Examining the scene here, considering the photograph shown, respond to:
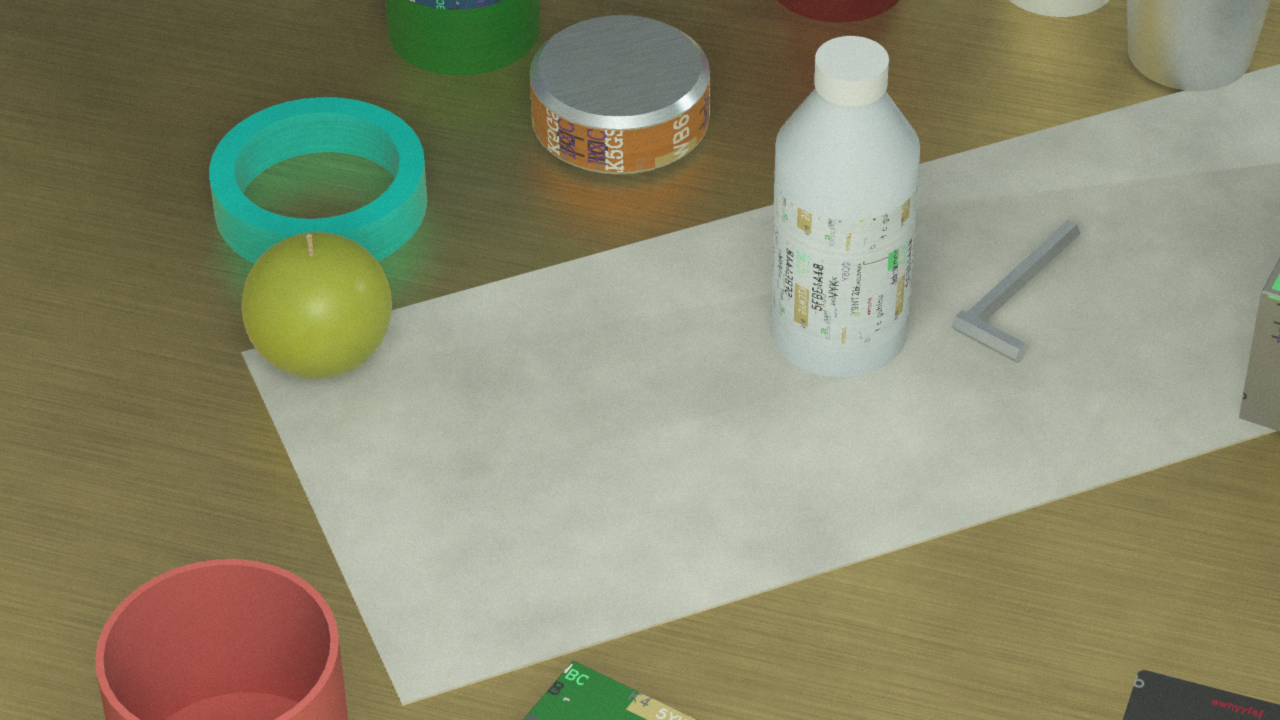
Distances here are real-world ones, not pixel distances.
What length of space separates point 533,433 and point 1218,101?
0.392 meters

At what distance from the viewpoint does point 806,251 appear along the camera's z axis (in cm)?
128.8

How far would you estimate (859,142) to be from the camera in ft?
4.113

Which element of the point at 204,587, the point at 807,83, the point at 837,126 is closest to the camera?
the point at 204,587

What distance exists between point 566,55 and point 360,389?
0.697 ft

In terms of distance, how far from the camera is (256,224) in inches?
54.09

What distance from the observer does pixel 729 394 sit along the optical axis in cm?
132.4

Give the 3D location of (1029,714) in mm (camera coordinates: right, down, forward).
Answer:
(152, 139, 1195)

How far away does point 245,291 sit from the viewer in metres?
1.312

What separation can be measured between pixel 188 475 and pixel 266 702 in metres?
0.136

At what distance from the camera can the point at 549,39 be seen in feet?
4.775

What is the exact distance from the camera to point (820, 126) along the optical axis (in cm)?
125.6

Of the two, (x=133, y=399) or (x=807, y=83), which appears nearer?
(x=133, y=399)

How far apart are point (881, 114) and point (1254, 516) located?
229 millimetres

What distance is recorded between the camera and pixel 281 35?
59.58 inches

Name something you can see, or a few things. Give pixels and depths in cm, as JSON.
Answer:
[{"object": "hex key", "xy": [1006, 290], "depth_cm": 135.9}, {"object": "bottle", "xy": [844, 217], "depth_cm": 126.8}]

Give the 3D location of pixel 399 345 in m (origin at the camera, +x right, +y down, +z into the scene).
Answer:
(-0.106, -0.006, 1.349)

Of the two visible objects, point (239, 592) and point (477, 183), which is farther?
point (477, 183)
